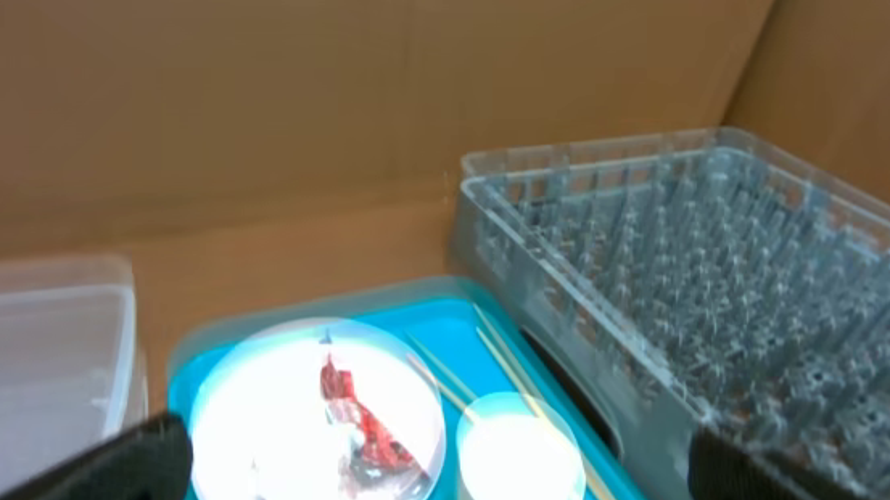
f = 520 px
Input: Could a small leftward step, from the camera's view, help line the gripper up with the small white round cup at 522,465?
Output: no
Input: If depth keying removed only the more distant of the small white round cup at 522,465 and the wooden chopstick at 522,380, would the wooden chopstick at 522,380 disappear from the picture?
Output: yes
